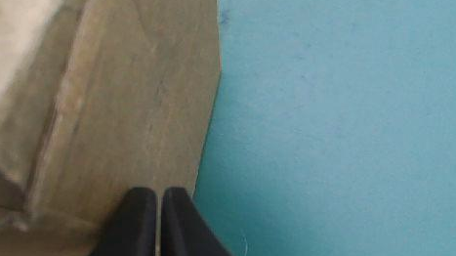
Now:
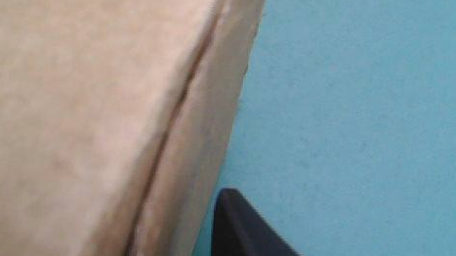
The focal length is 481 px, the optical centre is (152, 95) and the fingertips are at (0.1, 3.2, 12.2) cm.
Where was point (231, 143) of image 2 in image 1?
[224, 54]
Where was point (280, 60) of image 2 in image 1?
out of view
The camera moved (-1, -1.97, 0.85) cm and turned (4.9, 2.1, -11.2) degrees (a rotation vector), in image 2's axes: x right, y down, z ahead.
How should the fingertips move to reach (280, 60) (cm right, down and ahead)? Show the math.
Same point in image 1: out of view, so can't triangulate
Estimated depth ≈ 27.5 cm
Right of the camera = (x − centre x) × depth / focal length = (280 − 152) × 27.5 / 481 = 7.3 cm
Down from the camera = (y − centre y) × depth / focal length = (60 − 95) × 27.5 / 481 = -2.0 cm
From the fingertips = (right, down, depth) − fingertips = (7.3, -2.0, 27.5) − (0.1, 3.2, 12.2) = (7.2, -5.2, 15.3) cm
Would the fingertips close on that exact spot? no
